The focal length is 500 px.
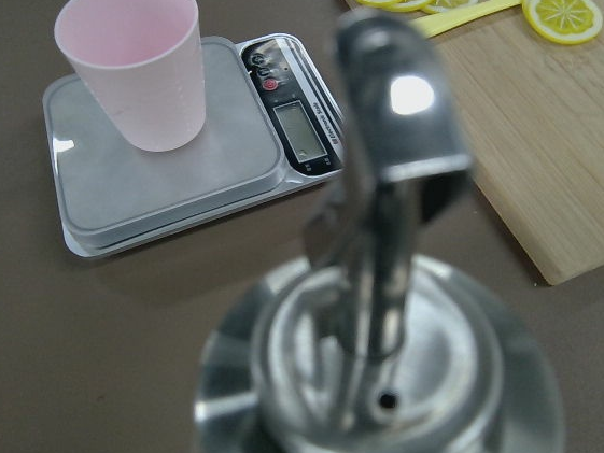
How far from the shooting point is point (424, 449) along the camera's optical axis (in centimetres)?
12.2

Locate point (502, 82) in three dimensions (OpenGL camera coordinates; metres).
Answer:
(0.151, 0.109, -0.376)

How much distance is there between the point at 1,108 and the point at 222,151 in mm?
212

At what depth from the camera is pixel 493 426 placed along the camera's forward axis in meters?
0.13

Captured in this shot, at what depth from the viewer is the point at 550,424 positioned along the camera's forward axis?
0.481ft

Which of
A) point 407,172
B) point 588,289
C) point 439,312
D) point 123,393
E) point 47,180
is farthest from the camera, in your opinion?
point 47,180

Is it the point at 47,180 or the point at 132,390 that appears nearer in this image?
the point at 132,390

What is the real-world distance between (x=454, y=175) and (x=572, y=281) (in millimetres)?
265

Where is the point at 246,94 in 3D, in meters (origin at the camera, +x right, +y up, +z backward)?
(-0.040, 0.094, -0.349)

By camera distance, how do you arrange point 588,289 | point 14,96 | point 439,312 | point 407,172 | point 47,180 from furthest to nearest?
point 14,96, point 47,180, point 588,289, point 439,312, point 407,172

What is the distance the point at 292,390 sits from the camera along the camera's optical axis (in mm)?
129

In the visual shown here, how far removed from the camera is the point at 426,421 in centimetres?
12.4

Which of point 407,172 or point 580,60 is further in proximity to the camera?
point 580,60

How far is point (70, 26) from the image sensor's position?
0.27 metres

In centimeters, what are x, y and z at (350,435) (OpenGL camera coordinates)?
(1.2, -5.1, -12.2)

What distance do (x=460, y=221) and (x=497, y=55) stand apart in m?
0.15

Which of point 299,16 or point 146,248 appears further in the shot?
point 299,16

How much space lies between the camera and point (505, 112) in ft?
1.19

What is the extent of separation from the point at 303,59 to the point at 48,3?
265mm

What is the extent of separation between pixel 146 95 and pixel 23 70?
0.748ft

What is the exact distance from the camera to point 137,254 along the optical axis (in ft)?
1.09

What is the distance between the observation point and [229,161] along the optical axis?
321 mm

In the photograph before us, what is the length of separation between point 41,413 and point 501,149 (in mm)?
335
